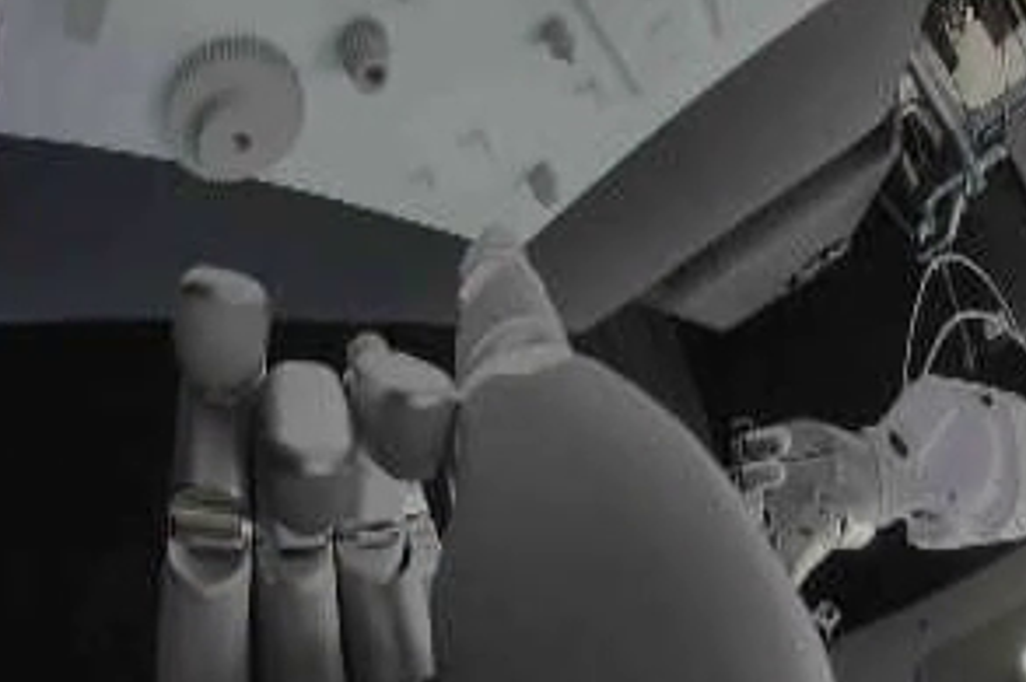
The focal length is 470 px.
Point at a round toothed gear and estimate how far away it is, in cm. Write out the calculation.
Position in the image: (232, 103)
Endpoints: (234, 36), (234, 180)
Span in pixels = 180 - 36 = 144 px
Physical span ≈ 4.9 cm
Depth = focal length × physical span / span in pixels = 470 × 4.9 / 144 = 16.0 cm
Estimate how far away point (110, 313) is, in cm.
21.9
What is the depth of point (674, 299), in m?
1.008
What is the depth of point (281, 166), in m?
0.215
